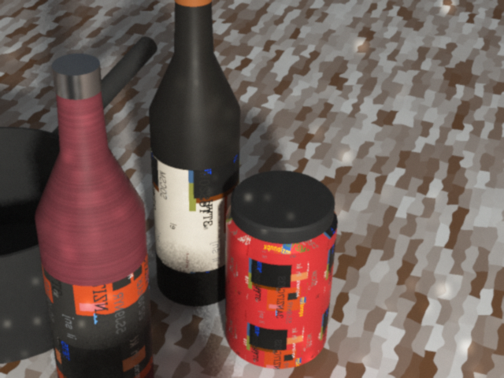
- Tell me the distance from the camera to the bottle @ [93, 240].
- 60.7 centimeters.
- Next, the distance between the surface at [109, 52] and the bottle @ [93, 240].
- 67.9 centimeters.
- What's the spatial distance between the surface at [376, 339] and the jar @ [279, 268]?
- 15.4 centimeters.
